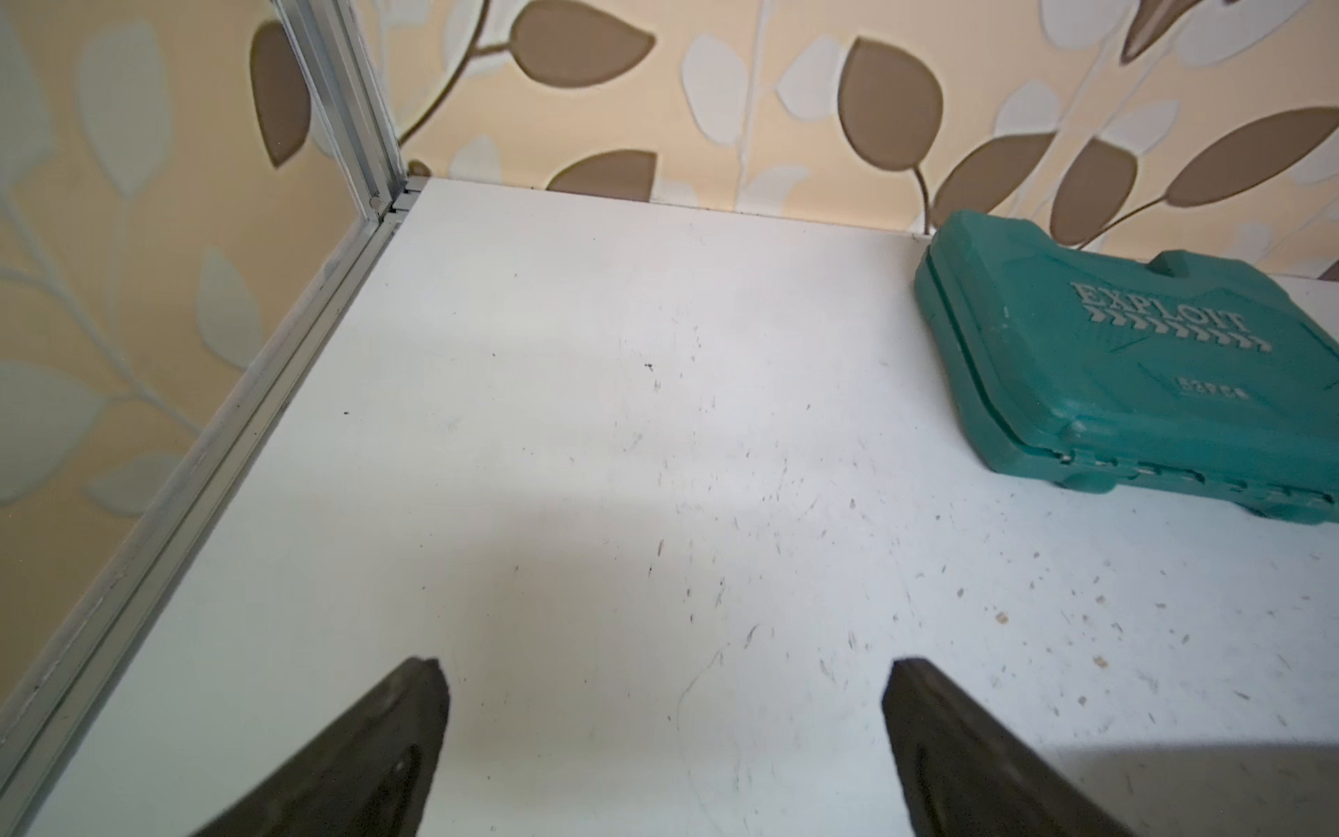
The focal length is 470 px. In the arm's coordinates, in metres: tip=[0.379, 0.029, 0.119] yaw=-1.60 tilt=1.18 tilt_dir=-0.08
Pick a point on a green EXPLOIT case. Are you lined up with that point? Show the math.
Green EXPLOIT case: at (1160, 373)
Going straight down, the gripper lands at: (634, 756)
Gap right in the image ≈ 0.277 m
Gap up in the image ≈ 0.158 m
Image right, in the arm's axes = (cos(yaw), sin(yaw)) = (cos(-1.60), sin(-1.60)) = (-0.029, -1.000)
Image up, in the arm's axes = (-sin(yaw), cos(yaw)) = (1.000, -0.029)
Move = gap right * image right + gap up * image up = 0.277 * (-0.029, -1.000) + 0.158 * (1.000, -0.029) = (0.150, -0.282) m
Goal = tip + move = (0.379, 0.029) + (0.150, -0.282) = (0.529, -0.253) m
Distance to move = sqrt(0.150^2 + (-0.282)^2) = 0.319 m
Lined up (within 0.02 m)? 0.319 >= 0.02, so no
